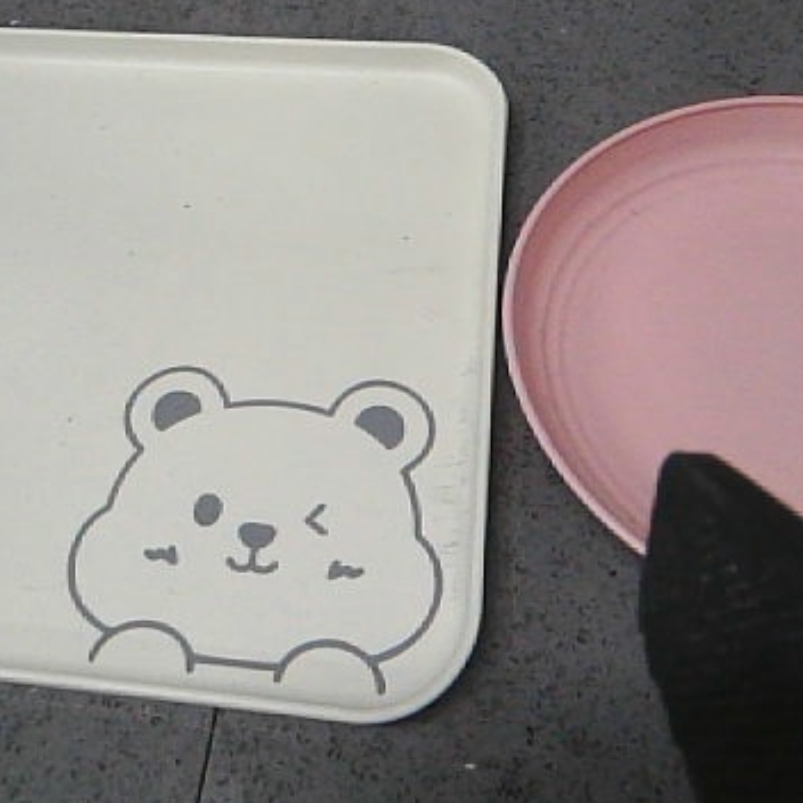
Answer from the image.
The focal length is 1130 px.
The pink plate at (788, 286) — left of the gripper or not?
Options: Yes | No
No
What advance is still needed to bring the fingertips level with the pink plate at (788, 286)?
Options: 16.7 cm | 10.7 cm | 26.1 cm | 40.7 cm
26.1 cm
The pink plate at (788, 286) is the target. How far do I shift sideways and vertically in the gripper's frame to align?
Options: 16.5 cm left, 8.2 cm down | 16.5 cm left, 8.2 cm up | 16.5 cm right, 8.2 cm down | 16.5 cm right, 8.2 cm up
16.5 cm right, 8.2 cm down
